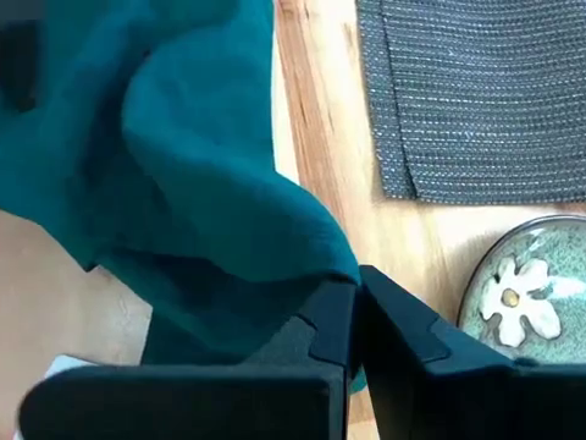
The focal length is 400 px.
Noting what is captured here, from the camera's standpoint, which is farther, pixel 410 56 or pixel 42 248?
pixel 410 56

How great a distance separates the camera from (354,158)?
28.1 cm

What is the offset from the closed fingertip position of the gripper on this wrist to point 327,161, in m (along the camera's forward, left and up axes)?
(0.169, -0.005, 0.060)

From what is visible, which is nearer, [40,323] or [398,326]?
[398,326]

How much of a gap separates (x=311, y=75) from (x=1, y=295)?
0.237 meters

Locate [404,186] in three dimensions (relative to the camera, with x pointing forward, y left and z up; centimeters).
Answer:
(27.7, -8.0, 2.4)

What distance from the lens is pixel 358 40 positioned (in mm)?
312

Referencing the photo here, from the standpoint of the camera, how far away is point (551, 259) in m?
0.265

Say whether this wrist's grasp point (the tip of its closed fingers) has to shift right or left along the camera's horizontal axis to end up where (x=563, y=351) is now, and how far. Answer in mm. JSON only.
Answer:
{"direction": "right", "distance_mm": 162}

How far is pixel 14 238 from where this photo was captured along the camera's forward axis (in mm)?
234

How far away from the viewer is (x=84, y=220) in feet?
0.669

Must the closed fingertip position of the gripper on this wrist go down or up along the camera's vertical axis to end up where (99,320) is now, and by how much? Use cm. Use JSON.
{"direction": "down", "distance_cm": 3.7}

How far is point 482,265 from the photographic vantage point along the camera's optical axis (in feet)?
0.801

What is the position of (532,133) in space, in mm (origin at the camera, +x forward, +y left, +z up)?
(304, -195, 70)

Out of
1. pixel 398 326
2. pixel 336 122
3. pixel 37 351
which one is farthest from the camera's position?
pixel 336 122

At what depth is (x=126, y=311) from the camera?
23.1cm

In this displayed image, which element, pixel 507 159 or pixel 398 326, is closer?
pixel 398 326

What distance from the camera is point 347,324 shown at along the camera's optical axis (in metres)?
0.070

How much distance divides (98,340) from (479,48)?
359 mm

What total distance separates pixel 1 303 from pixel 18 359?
0.032 m

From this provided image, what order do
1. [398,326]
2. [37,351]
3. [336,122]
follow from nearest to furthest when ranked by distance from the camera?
[398,326] → [37,351] → [336,122]

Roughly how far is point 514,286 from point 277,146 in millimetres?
189

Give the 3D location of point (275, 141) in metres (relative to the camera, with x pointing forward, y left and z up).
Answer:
(0.277, 0.012, 0.055)

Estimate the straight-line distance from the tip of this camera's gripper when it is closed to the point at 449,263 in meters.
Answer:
0.183

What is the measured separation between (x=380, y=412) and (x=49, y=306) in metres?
0.211

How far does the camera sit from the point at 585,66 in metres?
0.315

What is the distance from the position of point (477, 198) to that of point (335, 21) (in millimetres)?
180
